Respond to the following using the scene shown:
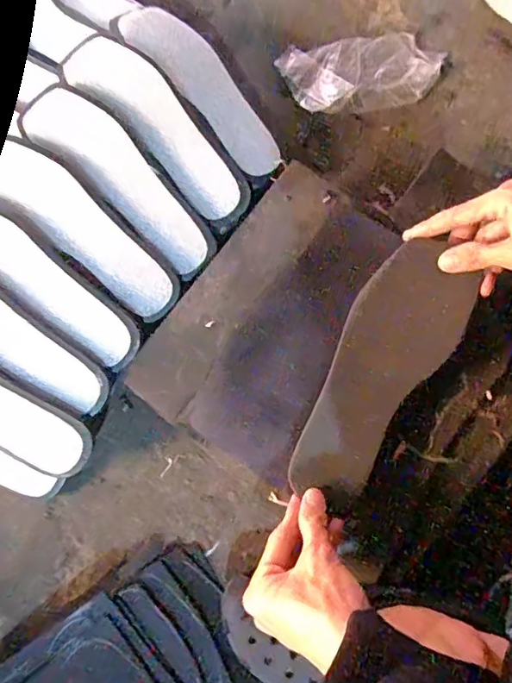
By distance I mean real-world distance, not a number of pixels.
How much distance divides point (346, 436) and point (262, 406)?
0.088m

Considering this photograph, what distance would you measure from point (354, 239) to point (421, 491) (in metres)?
0.254

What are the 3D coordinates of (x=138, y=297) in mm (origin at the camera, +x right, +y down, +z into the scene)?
(-123, -47, 536)

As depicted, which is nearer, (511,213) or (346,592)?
(346,592)

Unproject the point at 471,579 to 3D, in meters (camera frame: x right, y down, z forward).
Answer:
(0.183, 0.201, 0.433)

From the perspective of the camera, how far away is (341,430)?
0.498m

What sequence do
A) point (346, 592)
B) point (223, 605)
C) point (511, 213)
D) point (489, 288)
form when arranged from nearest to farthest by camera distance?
point (346, 592) < point (511, 213) < point (489, 288) < point (223, 605)

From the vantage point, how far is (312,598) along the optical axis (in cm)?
36.5

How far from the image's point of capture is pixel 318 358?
513mm

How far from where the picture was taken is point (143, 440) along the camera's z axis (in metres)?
0.540

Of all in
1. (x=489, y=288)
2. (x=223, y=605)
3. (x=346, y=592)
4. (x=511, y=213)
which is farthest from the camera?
(x=223, y=605)

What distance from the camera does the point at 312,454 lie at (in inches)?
19.44

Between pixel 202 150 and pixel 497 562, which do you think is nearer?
pixel 497 562

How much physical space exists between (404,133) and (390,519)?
423mm

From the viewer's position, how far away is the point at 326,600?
1.180 ft

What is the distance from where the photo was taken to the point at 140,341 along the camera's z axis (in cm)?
53.4

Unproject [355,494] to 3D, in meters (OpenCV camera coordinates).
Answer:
(0.094, 0.144, 0.481)

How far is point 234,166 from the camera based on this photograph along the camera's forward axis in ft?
1.828

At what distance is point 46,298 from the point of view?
520 millimetres

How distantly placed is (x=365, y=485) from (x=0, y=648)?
1.347 ft

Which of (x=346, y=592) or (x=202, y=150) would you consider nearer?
(x=346, y=592)

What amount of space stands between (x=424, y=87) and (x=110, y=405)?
0.519 meters

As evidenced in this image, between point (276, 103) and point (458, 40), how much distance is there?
0.758ft
